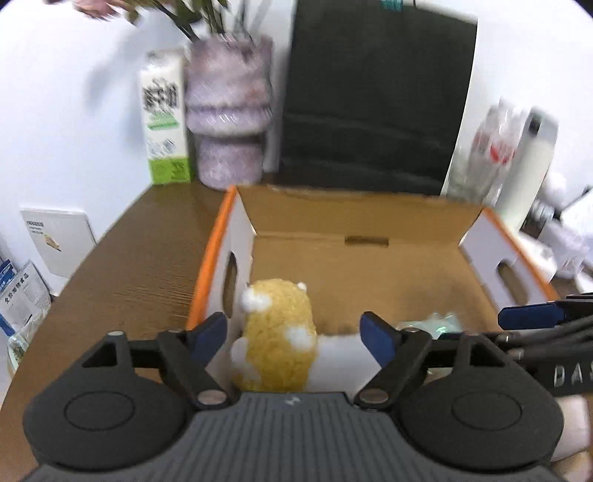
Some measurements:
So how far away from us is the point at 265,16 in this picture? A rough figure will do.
Roughly 329 millimeters
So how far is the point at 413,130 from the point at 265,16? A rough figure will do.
Roughly 300 millimeters
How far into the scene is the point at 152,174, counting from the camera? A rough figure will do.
Roughly 423 millimeters
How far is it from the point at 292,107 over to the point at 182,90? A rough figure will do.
Roughly 174 millimeters
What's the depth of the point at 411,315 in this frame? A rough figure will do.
Roughly 258 millimeters
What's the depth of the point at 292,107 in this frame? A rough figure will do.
Roughly 340 millimeters
